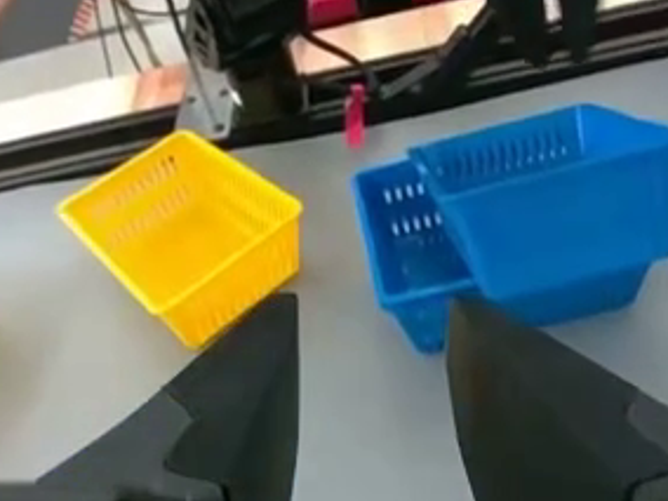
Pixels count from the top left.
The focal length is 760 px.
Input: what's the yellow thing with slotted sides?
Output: a plastic basket
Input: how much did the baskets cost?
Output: The photo doesn't show what they cost.
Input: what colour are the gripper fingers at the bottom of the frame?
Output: dark grey or black
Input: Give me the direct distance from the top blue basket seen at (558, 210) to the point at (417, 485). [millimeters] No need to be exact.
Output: Looks like 151 mm.
